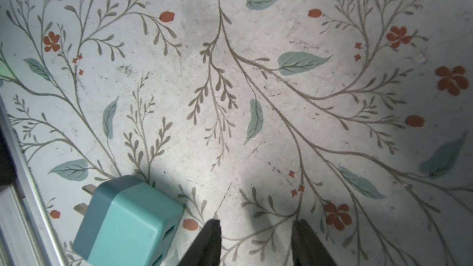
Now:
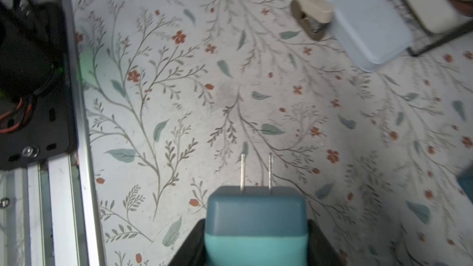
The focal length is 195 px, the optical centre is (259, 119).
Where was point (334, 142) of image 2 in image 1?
[452, 48]
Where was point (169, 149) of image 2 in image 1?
[132, 146]
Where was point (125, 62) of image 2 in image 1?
[35, 23]
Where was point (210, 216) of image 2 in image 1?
moved
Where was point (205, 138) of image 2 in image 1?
[183, 112]
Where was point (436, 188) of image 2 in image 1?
out of view
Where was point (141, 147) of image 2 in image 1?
[92, 153]
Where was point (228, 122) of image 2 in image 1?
[215, 71]
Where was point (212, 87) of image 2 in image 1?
[172, 16]
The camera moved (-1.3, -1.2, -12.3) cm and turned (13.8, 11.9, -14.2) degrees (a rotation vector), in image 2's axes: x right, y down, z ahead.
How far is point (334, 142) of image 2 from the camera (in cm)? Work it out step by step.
Same point in image 1: (452, 48)
Lens distortion: small, but non-square pixels can throw off triangulation
Estimated depth ≈ 25.8 cm
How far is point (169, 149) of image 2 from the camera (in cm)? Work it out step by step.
Same point in image 1: (132, 146)
Lens distortion: small
Corrected for the turn = (132, 146) rotated by (-13.8, -11.9, 14.2) degrees = (45, 159)
Disparity in x = 45 - 169 = -124 px
Pixels from centre = 45 - 259 = -214 px
Depth = (focal length × move right - pixels from centre × move ahead) / disparity = (195 × (-1.3) - (-214) × (-12.3)) / (-124) = (-253.5 - 2632.2) / (-124) = -2885.7 / (-124) = 23.3 cm
